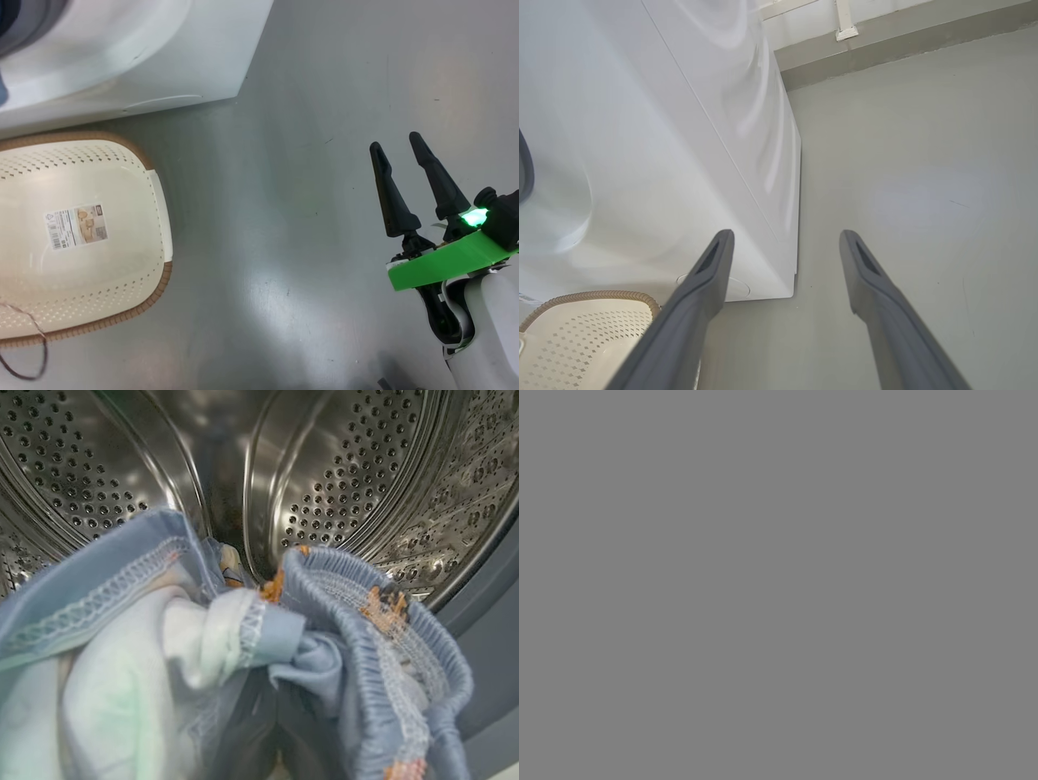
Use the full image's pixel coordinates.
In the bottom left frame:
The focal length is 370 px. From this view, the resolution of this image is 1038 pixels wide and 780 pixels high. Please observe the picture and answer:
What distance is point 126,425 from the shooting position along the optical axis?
16.71 inches

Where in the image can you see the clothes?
[109,690]

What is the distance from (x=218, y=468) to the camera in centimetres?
42.7

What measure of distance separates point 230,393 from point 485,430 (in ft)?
0.84

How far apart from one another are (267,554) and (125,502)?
18.0 centimetres

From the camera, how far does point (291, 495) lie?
0.44 meters

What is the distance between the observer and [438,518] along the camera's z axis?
374mm

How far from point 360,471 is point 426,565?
14.3cm

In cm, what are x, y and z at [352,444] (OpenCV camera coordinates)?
(10.7, -16.0, 41.7)

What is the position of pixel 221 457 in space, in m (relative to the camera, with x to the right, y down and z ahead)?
(-0.042, -0.142, 0.421)

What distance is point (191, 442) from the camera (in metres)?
0.42

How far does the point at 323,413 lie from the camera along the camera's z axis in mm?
406

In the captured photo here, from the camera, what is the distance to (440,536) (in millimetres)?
361

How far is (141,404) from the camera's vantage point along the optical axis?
41.3 cm

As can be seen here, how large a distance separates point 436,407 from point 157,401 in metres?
0.30
